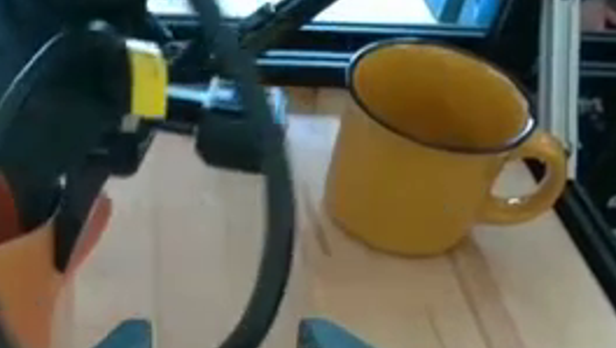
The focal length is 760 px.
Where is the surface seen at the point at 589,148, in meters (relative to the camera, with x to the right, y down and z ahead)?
(0.242, -0.021, 0.734)

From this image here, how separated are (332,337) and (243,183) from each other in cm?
43.0

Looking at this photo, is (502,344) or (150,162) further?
(150,162)

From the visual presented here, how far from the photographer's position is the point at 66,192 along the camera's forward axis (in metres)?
0.311

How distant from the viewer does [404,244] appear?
0.497 metres

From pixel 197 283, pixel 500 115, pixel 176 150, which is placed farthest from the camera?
pixel 176 150

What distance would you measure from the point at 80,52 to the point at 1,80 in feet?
0.091

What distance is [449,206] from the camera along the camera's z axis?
0.480 meters

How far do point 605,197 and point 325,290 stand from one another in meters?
0.405

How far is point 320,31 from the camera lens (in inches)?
26.07

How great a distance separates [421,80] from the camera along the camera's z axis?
0.518 meters

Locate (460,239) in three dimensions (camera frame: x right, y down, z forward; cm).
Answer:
(9.5, 4.3, 51.6)

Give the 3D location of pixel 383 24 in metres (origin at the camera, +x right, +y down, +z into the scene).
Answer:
(0.062, -0.130, 0.696)

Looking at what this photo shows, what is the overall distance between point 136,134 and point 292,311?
18.5 centimetres

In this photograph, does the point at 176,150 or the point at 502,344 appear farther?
the point at 176,150

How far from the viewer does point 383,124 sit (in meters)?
0.455

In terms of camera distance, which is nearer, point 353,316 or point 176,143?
point 353,316

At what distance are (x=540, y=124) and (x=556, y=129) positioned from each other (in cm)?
1.6

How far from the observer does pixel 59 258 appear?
330mm

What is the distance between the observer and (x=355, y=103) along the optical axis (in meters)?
0.464

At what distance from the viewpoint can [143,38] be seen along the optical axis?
283mm

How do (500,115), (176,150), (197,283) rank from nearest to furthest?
1. (197,283)
2. (500,115)
3. (176,150)

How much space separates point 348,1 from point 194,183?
295 mm
